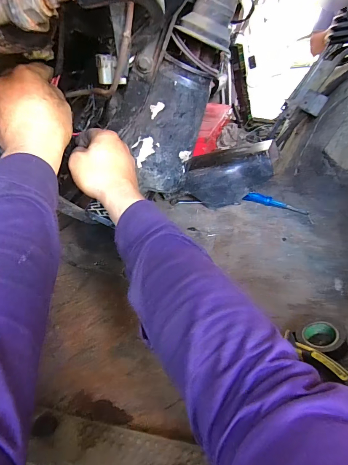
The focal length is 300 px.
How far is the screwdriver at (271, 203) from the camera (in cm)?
67.8
